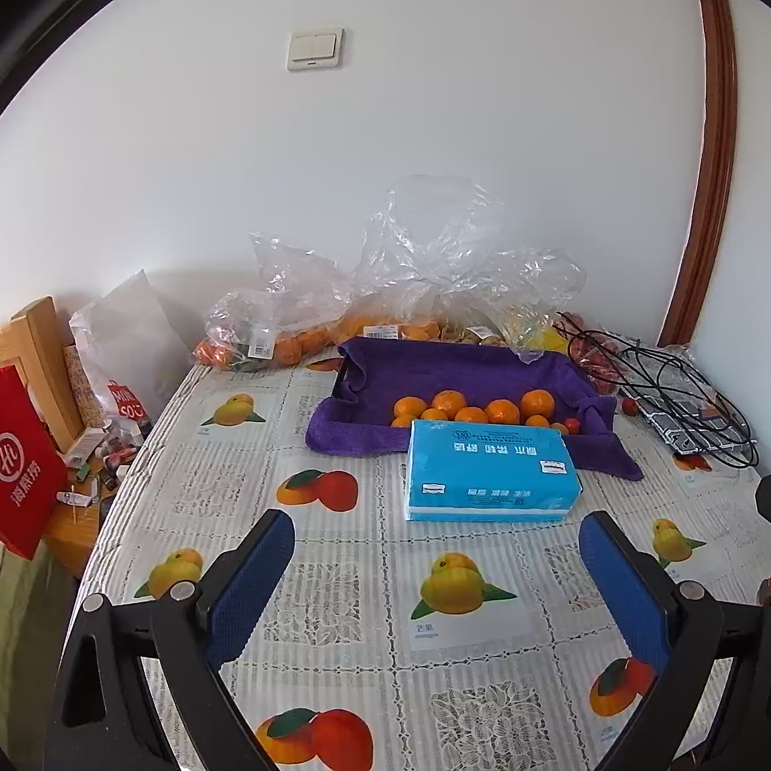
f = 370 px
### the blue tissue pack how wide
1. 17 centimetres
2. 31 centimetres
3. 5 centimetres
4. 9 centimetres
4. 9 centimetres

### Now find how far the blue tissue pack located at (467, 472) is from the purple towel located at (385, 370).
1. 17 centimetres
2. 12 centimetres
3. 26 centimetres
3. 26 centimetres

